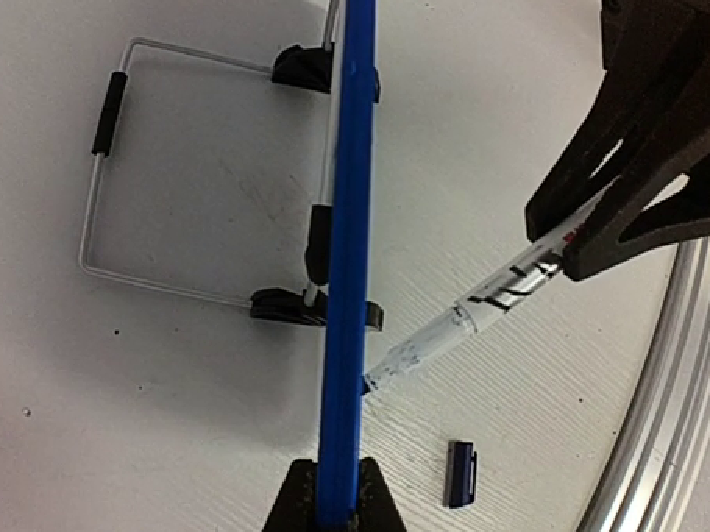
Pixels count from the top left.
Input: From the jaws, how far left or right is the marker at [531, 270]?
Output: right by 0.048 metres
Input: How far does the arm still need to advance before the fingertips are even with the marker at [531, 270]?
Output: 0.046 metres
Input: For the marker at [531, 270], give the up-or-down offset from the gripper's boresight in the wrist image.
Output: up by 0.018 metres
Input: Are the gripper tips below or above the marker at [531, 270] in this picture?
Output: below
